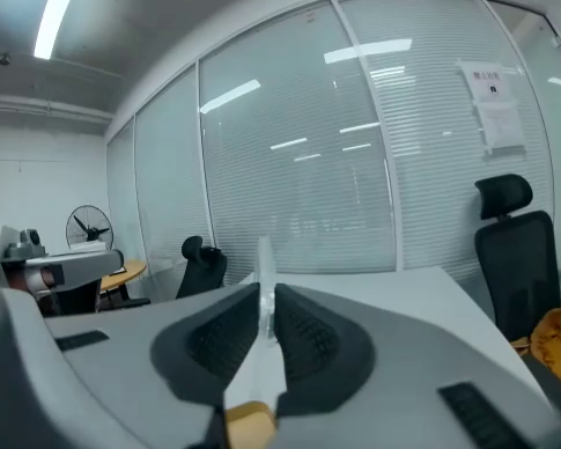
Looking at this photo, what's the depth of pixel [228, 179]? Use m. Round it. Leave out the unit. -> 1.03
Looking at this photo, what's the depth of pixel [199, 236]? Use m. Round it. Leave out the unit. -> 0.97
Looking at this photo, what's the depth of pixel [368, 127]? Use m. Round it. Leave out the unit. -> 0.70
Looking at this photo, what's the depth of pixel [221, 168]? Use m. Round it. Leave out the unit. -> 1.04
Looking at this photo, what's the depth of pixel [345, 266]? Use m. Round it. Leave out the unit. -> 0.87
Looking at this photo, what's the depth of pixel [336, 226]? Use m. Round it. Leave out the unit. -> 0.85
